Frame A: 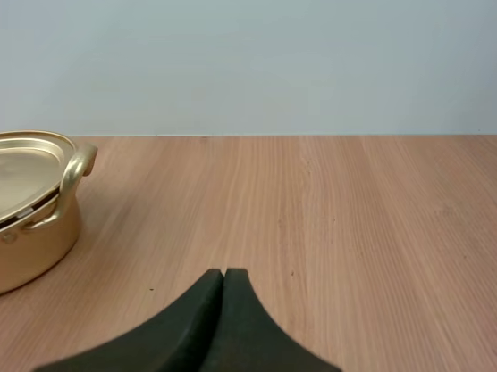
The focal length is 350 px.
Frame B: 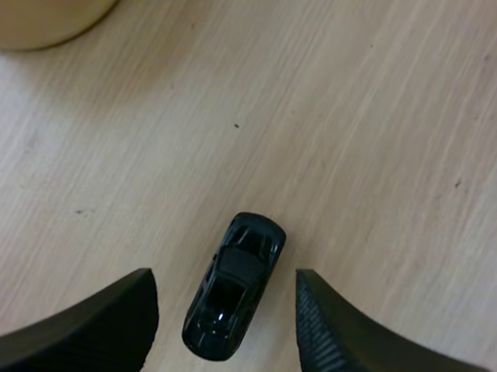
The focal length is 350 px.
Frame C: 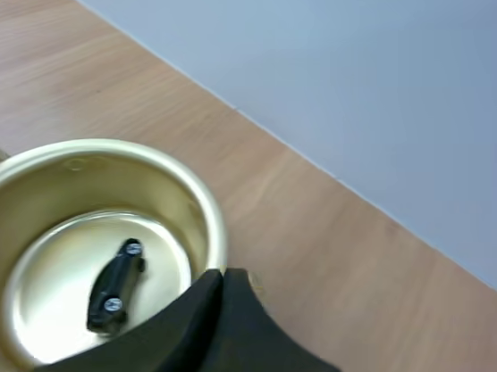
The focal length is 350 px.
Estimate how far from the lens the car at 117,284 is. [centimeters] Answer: The estimated depth of the car at 117,284 from the camera is 23.5 centimetres.
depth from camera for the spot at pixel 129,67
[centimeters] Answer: The scene depth at the spot at pixel 129,67 is 40.9 centimetres.
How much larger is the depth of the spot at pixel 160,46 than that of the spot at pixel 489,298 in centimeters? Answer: Relative to the spot at pixel 489,298, the spot at pixel 160,46 is further back by 11.6 centimetres.
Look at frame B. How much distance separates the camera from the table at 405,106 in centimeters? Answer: The distance between the lens and the table at 405,106 is 16.8 centimetres.
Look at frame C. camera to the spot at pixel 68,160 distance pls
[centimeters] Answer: The range from the camera to the spot at pixel 68,160 is 23.6 centimetres.
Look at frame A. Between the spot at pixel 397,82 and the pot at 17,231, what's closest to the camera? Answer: Depth-wise, of the spot at pixel 397,82 and the pot at 17,231, the nearer is the pot at 17,231.
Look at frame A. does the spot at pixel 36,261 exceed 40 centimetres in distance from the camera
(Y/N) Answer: N
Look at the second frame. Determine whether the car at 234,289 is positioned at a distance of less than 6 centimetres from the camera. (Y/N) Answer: N
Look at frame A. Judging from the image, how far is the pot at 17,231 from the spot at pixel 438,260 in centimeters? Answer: The vector from the pot at 17,231 to the spot at pixel 438,260 has a length of 32.6 centimetres.
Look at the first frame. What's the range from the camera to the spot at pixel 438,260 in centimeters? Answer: The depth of the spot at pixel 438,260 is 27.7 centimetres.
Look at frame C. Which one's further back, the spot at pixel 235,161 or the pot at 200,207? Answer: Of the spot at pixel 235,161 and the pot at 200,207, the one farther from the camera is the spot at pixel 235,161.
